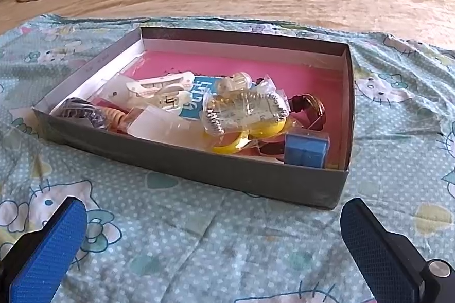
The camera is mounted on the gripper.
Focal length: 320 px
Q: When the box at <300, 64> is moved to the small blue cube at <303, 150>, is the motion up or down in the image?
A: Down.
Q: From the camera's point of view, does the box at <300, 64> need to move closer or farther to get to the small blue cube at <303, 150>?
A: Closer.
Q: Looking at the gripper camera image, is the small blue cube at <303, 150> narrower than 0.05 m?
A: Yes.
